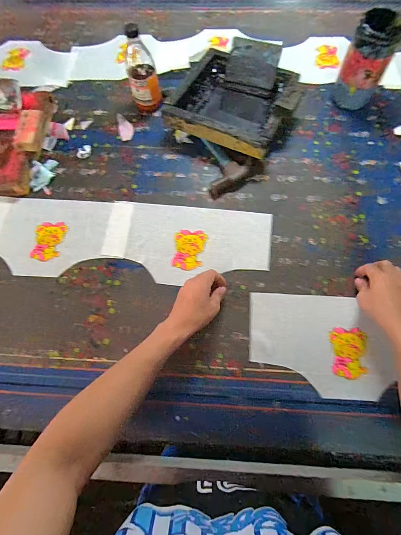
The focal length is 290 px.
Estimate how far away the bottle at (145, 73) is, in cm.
65.1
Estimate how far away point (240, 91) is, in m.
0.638
